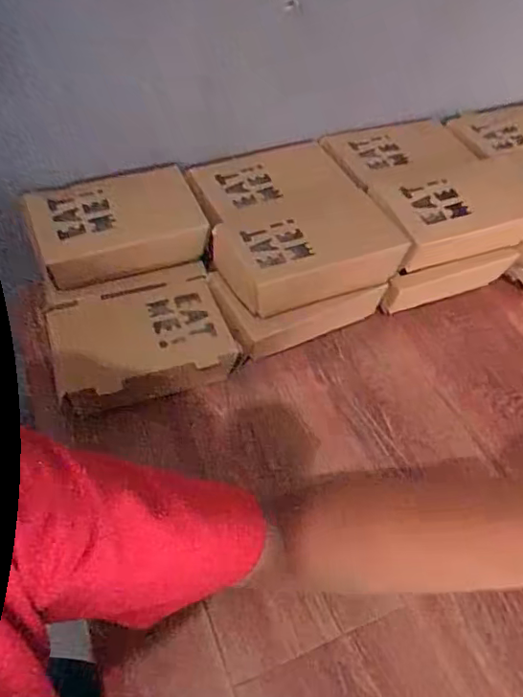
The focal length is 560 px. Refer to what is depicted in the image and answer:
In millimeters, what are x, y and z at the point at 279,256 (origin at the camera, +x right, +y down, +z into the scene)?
(15, -78, 476)

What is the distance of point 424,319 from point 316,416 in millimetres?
175

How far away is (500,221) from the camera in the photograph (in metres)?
0.519

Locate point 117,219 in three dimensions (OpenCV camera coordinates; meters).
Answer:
(-0.132, -0.118, 0.515)

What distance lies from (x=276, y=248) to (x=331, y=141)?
202 millimetres

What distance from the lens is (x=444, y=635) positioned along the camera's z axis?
37.8cm

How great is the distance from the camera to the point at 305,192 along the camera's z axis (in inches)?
21.87

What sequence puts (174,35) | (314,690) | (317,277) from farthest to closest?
(174,35) → (317,277) → (314,690)

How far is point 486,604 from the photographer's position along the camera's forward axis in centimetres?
38.8

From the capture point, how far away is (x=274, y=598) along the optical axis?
0.387 m

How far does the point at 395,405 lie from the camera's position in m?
0.505

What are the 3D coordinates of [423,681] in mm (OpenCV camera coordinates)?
(105, 214, 362)

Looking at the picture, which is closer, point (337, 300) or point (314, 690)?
point (314, 690)

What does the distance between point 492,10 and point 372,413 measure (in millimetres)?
540

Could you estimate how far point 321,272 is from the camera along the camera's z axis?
47.2 centimetres

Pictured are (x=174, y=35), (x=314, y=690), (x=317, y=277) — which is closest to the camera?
(x=314, y=690)

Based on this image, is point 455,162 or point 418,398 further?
point 455,162

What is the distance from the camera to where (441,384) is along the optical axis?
520 millimetres

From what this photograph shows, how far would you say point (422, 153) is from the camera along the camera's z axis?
23.81 inches

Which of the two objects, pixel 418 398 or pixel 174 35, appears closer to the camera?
pixel 418 398

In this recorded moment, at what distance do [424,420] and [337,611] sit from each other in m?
0.185

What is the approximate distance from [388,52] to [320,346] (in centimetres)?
47.3
